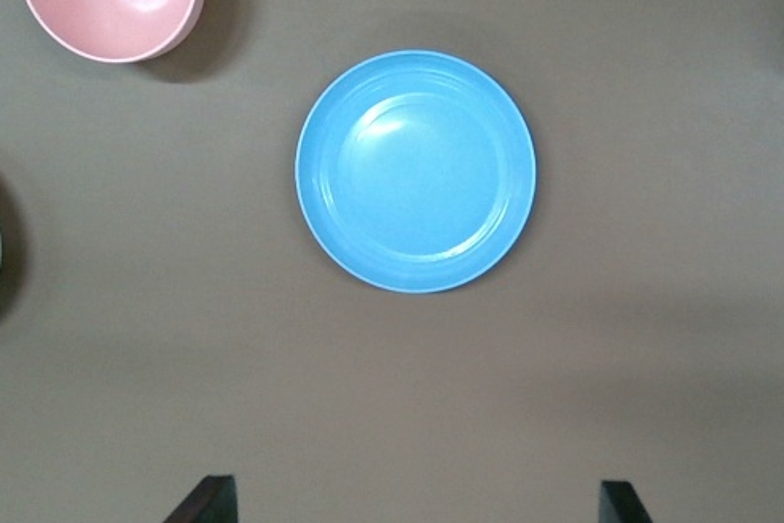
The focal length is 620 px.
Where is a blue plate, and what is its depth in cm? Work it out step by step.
Position in the image: (416, 173)
Edges: (415, 50), (415, 292)
Span in the image = 292 - 50 = 242 px
Physical span ≈ 20.2 cm
Depth = focal length × physical span / span in the image = 620 × 20.2 / 242 = 51.8 cm
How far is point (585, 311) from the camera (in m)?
0.55
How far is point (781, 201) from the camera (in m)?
0.54
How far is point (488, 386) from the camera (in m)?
0.57
